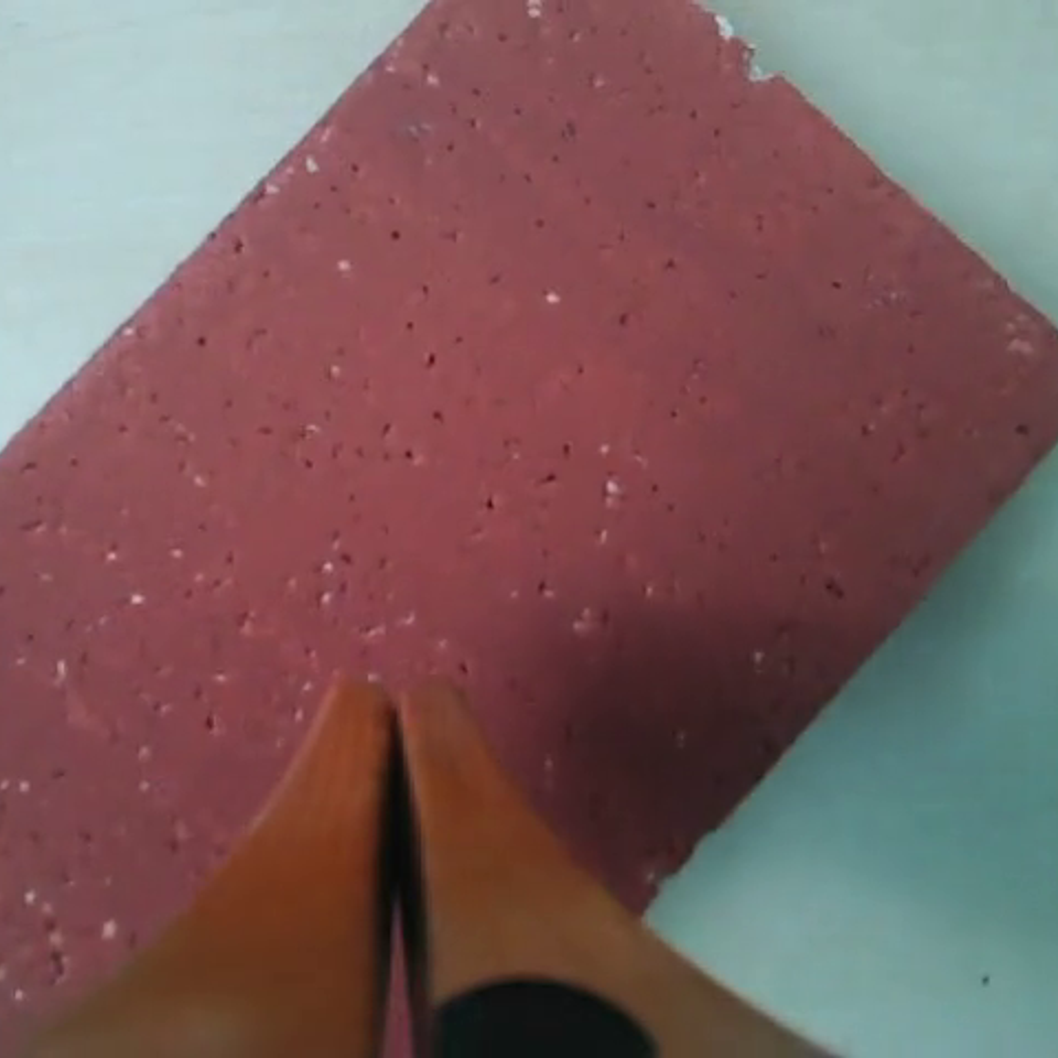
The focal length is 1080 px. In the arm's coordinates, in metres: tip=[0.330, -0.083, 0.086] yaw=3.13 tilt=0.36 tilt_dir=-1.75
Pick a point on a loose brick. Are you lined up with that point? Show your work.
Loose brick: pixel (521, 444)
Spot straight below the gripper: (369, 674)
Gap right in the picture ≈ 0.026 m
Gap up in the picture ≈ 0.037 m
Picture right, in the arm's axes = (cos(yaw), sin(yaw)) = (cos(3.13), sin(3.13)) = (-1.000, 0.012)
Picture up, in the arm's axes = (-sin(yaw), cos(yaw)) = (-0.012, -1.000)
Move = gap right × picture right + gap up × picture up = 0.026 × (-1.000, 0.012) + 0.037 × (-0.012, -1.000) = (-0.026, -0.037) m
Target = tip + move = (0.330, -0.083) + (-0.026, -0.037) = (0.304, -0.120) m
Distance to move = √((-0.026)² + (-0.037)²) = 0.045 m
Lined up (within 0.02 m)? 0.045 ≥ 0.02, so no
